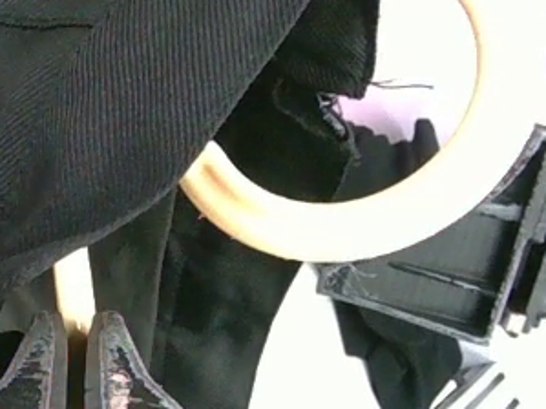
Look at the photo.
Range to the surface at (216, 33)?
approximately 13.6 centimetres
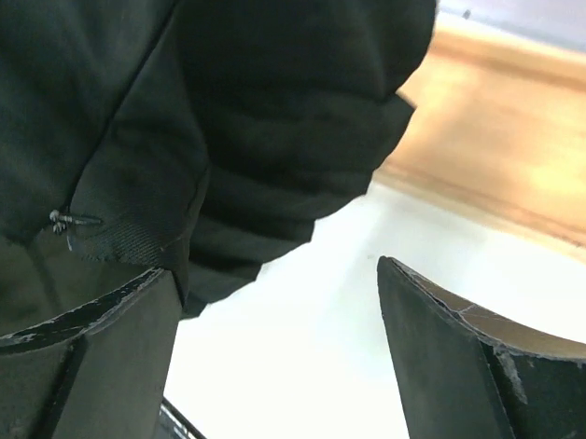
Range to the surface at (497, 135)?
approximately 53.8 centimetres
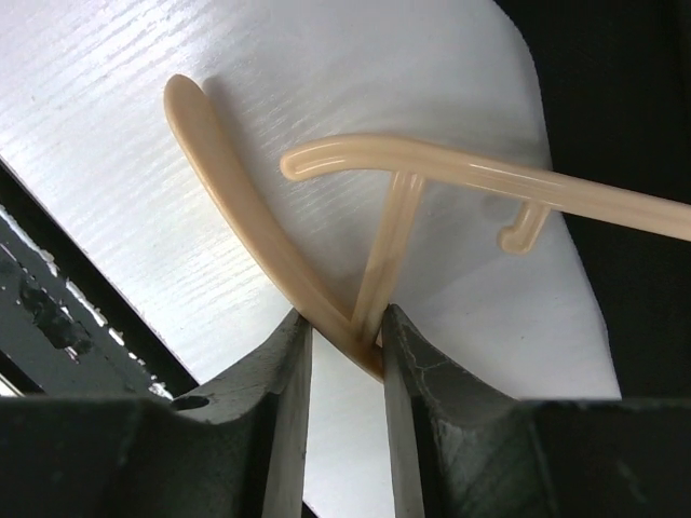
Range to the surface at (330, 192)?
approximately 13.6 centimetres
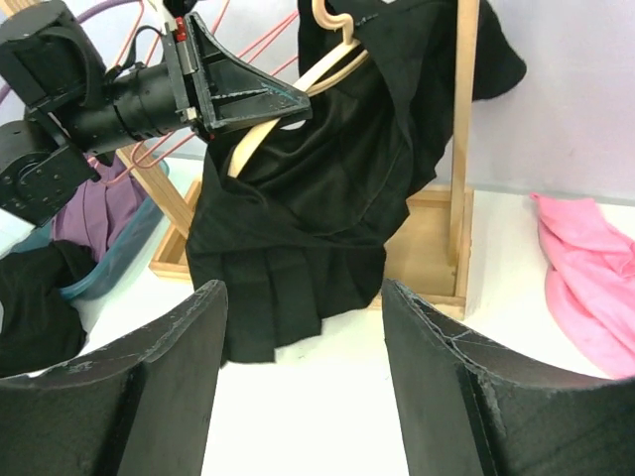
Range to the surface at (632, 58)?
approximately 56.3 centimetres
